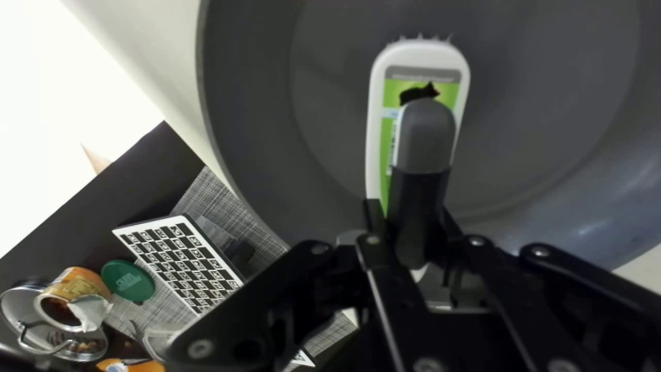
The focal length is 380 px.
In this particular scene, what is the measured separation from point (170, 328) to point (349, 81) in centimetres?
65.5

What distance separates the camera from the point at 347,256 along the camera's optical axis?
5.03 inches

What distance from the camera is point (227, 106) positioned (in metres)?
0.163

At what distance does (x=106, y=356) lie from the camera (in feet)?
2.523

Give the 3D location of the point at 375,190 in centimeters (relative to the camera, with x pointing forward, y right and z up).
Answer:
(17.4, 1.9, -0.2)

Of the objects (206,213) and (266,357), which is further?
(206,213)

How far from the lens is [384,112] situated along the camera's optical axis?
0.156m

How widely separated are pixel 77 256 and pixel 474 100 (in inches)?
26.54

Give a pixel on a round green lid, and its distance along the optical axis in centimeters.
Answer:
(128, 280), 62.3 centimeters

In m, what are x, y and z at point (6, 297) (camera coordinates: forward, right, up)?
(0.698, -0.601, -0.204)

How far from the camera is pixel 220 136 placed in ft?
0.544

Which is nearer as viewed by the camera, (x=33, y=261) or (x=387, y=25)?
(x=387, y=25)

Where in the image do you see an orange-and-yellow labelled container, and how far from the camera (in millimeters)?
(83, 284), 611 millimeters

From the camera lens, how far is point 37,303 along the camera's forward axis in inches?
23.62

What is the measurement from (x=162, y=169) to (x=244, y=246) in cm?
15.0

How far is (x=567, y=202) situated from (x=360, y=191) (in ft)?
0.356

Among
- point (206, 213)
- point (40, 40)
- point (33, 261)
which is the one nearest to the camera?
point (206, 213)

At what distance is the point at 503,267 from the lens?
106 mm

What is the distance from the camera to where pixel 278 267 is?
0.112m
